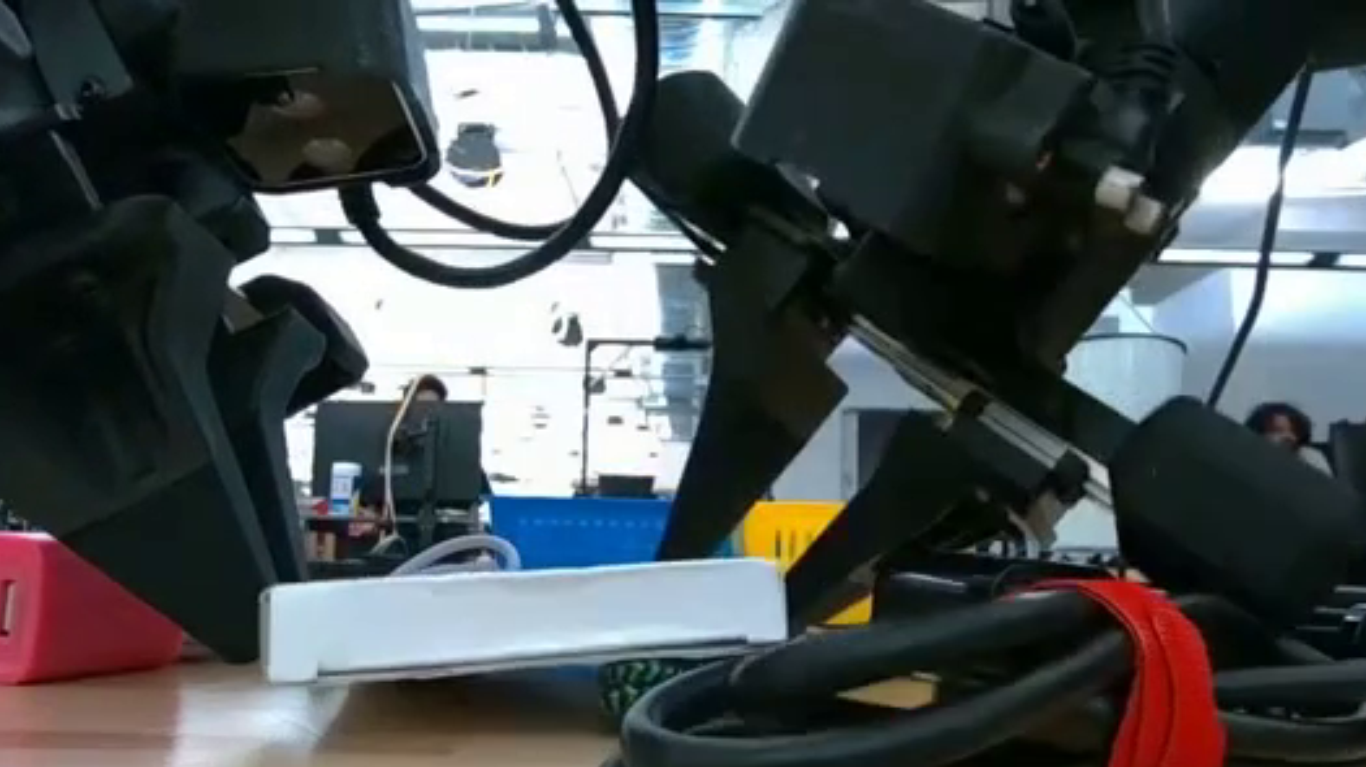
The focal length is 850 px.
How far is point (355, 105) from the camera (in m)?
0.176
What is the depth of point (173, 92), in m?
0.162
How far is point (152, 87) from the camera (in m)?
0.159
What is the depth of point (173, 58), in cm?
15.5
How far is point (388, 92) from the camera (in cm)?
17.4
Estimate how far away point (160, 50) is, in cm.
15.5
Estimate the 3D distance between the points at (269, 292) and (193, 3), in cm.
8.4
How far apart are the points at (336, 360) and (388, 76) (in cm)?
10.1
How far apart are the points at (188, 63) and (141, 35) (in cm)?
0.9
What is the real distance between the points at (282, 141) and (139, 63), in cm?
3.0
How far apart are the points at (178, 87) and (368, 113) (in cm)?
3.5
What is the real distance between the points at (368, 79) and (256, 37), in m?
0.020
